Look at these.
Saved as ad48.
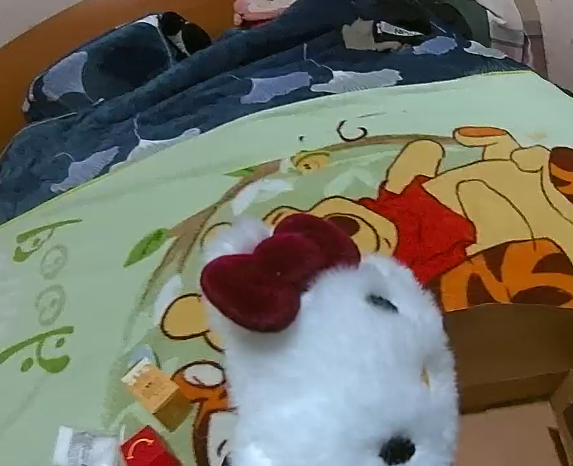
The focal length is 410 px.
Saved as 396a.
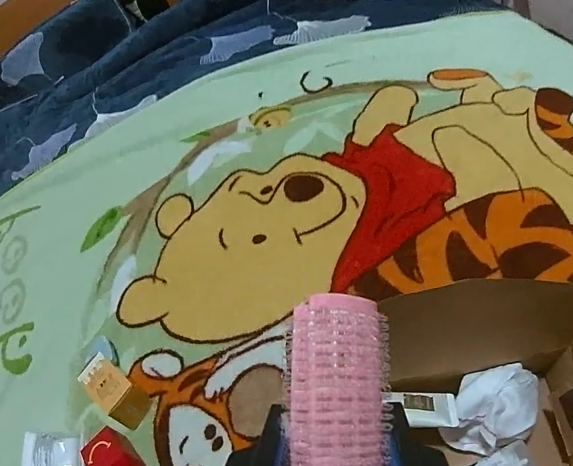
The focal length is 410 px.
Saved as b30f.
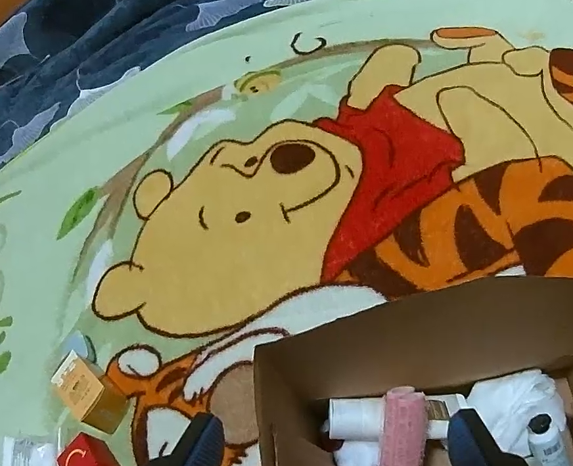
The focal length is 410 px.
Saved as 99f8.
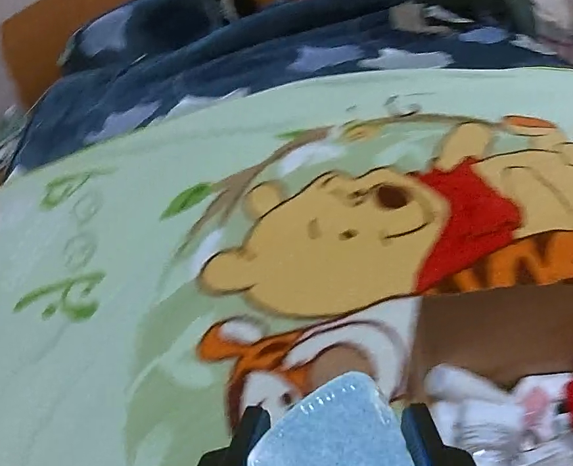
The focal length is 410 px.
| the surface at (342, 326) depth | 45cm |
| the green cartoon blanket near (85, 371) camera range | 47cm |
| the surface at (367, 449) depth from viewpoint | 8cm |
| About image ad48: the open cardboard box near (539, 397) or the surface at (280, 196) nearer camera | the open cardboard box near (539, 397) |
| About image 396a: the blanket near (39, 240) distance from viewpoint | 66cm |
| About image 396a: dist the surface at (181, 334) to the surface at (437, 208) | 35cm |
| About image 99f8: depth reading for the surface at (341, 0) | 122cm |
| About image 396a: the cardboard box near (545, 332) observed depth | 27cm |
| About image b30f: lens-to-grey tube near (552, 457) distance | 20cm |
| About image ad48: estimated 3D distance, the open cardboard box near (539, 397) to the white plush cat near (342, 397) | 42cm |
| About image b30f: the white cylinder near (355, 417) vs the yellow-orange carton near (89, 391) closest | the white cylinder |
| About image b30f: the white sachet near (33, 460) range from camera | 33cm |
